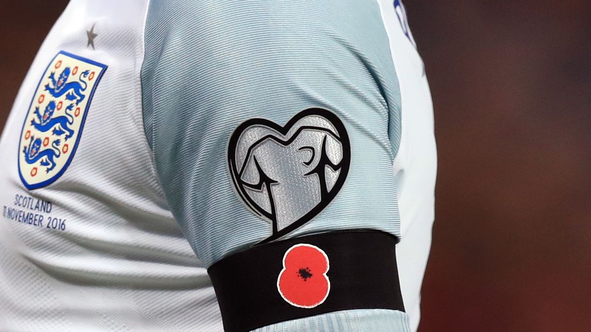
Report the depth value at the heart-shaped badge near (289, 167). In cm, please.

49.8 cm

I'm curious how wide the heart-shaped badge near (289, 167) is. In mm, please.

67 mm

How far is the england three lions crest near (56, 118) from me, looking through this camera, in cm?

64.4 cm

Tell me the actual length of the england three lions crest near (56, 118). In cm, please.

9.7 cm

